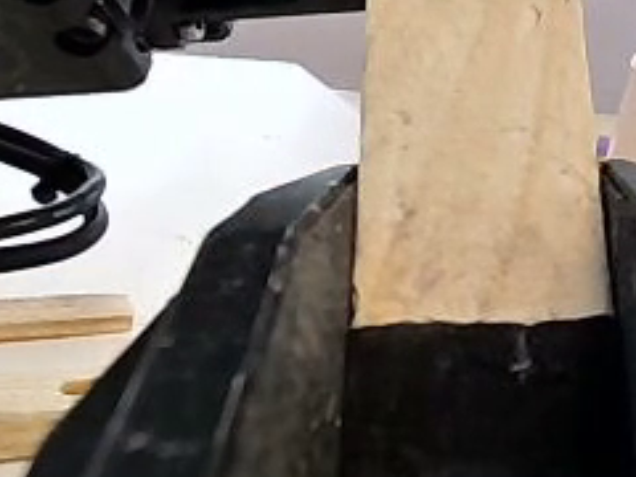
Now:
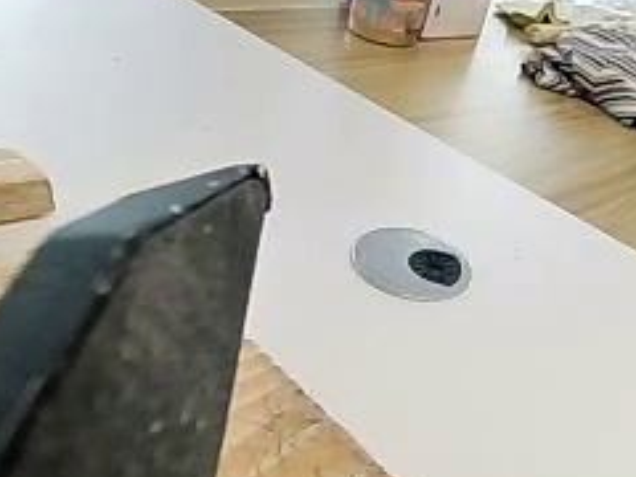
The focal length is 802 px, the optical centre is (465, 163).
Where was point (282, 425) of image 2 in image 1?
out of view
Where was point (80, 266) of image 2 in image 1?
on the gripper
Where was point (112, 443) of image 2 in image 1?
on the gripper
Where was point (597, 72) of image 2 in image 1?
out of view
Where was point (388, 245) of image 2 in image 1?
out of view
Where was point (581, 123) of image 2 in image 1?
out of view
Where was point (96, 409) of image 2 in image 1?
on the gripper
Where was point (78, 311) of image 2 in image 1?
on the gripper
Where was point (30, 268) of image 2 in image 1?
on the gripper
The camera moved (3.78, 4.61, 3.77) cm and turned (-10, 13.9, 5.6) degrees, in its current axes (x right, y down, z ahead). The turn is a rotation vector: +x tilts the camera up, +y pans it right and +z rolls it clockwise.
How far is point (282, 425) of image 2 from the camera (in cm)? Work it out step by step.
In image 1: out of view, so can't triangulate
Estimated depth ≈ 23.7 cm
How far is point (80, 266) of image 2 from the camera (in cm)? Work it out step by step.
In image 1: it moves with the camera, so can't triangulate
Estimated depth ≈ 6.8 cm
